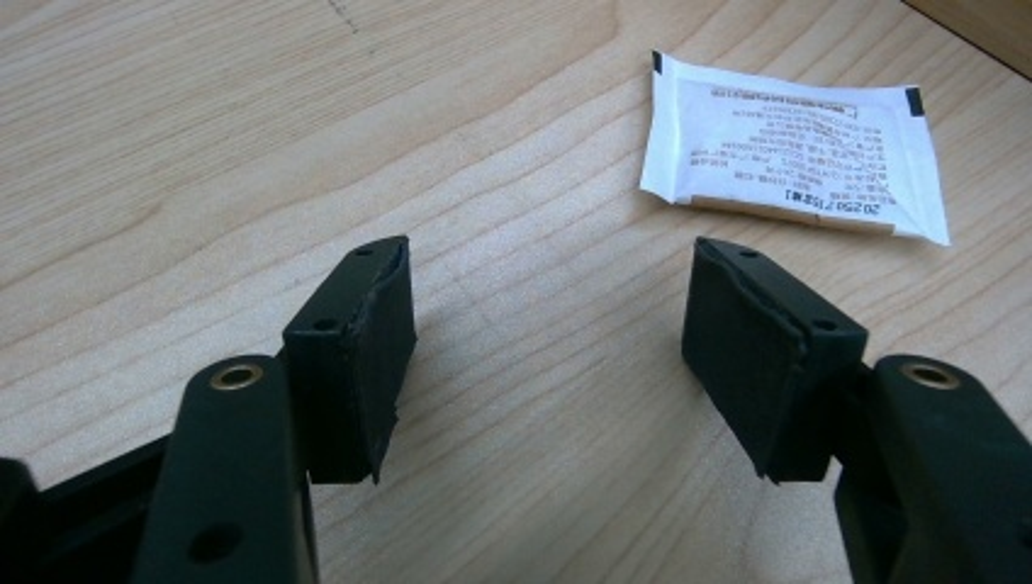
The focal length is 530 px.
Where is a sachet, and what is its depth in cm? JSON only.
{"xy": [799, 147], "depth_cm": 12.1}
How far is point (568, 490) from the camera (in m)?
0.092
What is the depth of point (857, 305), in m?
0.110
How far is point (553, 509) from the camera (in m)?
0.091
